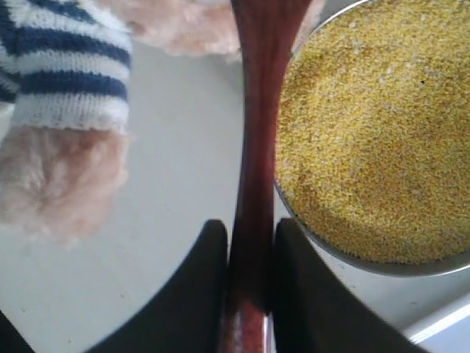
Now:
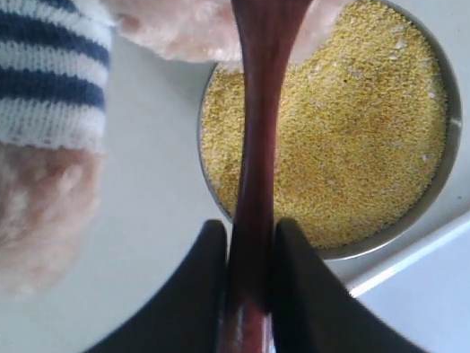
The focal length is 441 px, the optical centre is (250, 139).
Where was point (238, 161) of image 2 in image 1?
[310, 171]
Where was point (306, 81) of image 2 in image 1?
[378, 85]
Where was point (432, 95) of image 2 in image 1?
out of view
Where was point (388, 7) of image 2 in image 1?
out of view
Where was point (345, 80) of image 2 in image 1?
[423, 81]
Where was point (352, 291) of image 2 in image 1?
[455, 315]
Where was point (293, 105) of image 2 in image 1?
[366, 111]
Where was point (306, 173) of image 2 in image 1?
[386, 183]
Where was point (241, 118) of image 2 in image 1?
[311, 128]
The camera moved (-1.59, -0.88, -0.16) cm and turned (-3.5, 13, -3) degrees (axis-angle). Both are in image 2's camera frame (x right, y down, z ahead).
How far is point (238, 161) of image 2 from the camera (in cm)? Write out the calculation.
Match in image 1: (310, 171)
Lens distortion: small
Corrected for the turn = (310, 171) rotated by (3.5, -13, 3) degrees = (208, 144)
Parallax in x = 208 - 238 = -30 px
Pixels from centre = 208 - 250 = -42 px
Depth = (focal length × move right - pixels from centre × move ahead) / parallax = (441 × (-1.59) - (-42) × (-0.16)) / (-30) = (-701.19 - 6.72) / (-30) = -707.91 / (-30) = 23.6 cm
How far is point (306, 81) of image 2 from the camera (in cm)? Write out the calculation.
Match in image 1: (378, 85)
Lens distortion: small
Corrected for the turn = (378, 85) rotated by (3.5, -13, 3) degrees = (278, 64)
Parallax in x = 278 - 306 = -28 px
Pixels from centre = 278 - 250 = 28 px
Depth = (focal length × move right - pixels from centre × move ahead) / parallax = (441 × (-1.59) - 28 × (-0.16)) / (-28) = (-701.19 - (-4.48)) / (-28) = -696.71 / (-28) = 24.9 cm
